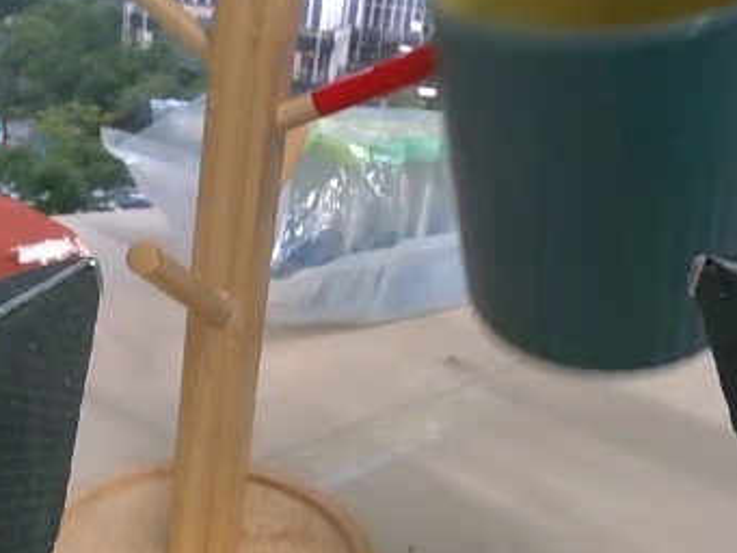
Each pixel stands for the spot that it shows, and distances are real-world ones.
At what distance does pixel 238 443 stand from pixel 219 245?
0.232ft

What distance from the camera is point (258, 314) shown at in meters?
0.267

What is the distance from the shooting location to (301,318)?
0.517 metres

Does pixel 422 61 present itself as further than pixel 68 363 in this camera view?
Yes

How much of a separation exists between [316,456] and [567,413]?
16.4 centimetres

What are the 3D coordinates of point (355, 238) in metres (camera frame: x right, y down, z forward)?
(-0.008, -0.023, 0.519)

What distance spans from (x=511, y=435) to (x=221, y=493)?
0.213 metres

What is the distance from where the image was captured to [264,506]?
337 mm

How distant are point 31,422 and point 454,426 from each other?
15.44 inches

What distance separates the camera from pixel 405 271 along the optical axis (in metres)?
0.548

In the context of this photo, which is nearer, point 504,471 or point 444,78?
point 444,78

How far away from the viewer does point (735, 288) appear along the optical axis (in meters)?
0.094

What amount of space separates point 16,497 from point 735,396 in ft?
0.237

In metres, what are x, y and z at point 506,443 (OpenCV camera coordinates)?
(0.070, 0.086, 0.448)

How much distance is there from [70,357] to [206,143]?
0.166m

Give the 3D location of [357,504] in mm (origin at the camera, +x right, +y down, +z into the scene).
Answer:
(-5, 96, 366)

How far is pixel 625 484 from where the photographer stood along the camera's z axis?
0.422 metres

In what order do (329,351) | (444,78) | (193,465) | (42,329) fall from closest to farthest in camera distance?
(42,329)
(444,78)
(193,465)
(329,351)

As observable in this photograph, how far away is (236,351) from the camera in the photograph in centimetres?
26.5

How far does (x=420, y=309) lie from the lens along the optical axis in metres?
0.574

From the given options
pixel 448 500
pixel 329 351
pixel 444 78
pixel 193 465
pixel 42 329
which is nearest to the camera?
pixel 42 329

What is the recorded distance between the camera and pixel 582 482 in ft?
1.371

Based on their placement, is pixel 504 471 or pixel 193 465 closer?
pixel 193 465
